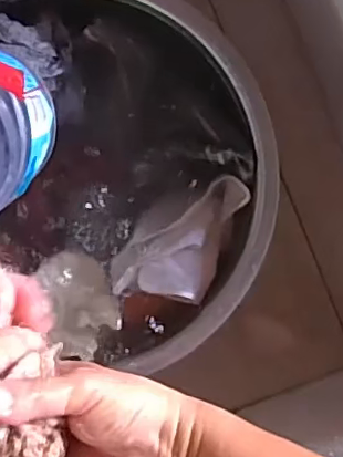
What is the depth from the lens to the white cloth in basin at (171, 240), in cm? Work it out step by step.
Edge pixels: (223, 175), (166, 300)
Actual span across the line of sight ≈ 11.7 cm
Span in pixels = √((223 − 166)² + (300 − 175)²) = 137 px
Focal length ≈ 630 px
Distance = focal length × actual span / span in pixels = 630 × 11.7 / 137 = 53.8 cm
